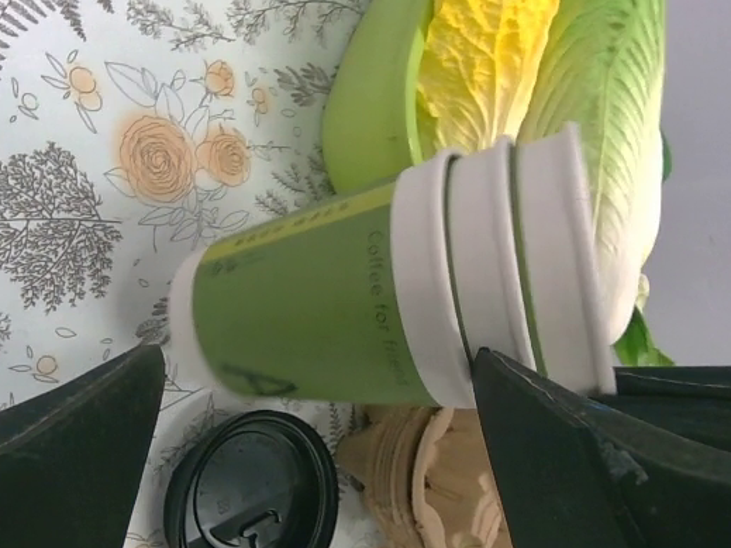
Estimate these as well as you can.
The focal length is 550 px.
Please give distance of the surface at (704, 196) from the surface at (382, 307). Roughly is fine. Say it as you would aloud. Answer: Fifty-eight centimetres
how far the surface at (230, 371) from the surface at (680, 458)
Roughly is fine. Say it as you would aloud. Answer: Fifteen centimetres
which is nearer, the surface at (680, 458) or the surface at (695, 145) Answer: The surface at (680, 458)
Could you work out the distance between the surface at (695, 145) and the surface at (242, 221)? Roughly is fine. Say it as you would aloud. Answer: Fifty-three centimetres
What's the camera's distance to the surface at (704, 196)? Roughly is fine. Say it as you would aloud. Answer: Sixty centimetres
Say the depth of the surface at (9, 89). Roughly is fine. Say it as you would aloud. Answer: Nineteen centimetres
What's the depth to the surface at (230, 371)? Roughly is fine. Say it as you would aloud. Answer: Twenty centimetres
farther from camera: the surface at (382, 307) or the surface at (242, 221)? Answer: The surface at (242, 221)
